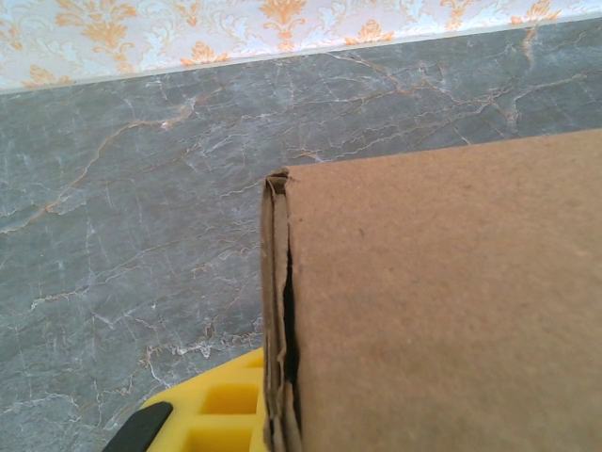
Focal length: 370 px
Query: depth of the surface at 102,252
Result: Estimated at 9.1 in.
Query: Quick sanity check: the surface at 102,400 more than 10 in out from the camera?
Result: no
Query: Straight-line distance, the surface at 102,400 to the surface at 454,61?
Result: My estimate is 12.7 in.
